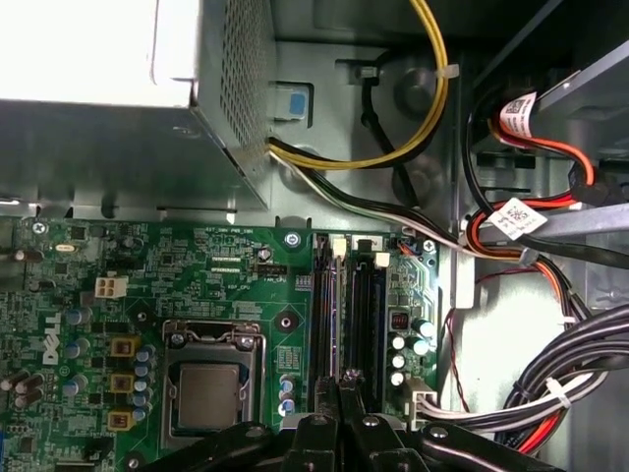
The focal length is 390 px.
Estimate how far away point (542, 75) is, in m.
0.15
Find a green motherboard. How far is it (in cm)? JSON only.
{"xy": [215, 274], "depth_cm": 20.5}
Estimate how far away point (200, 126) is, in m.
0.07
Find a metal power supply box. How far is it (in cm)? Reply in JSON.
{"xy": [97, 89], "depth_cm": 6.5}
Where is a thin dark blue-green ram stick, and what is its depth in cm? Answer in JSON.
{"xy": [341, 315], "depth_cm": 20.1}
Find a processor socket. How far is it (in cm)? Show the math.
Position in the image: (209, 392)
Edges: (164, 384), (264, 385)
Size in pixels = √((264 - 164)² + (385 - 384)²) = 100 px
Physical size ≈ 5.1 cm
Distance from the camera = focal length · physical size / size in pixels = 390 · 5.1 / 100 = 19.9 cm
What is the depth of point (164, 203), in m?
0.20
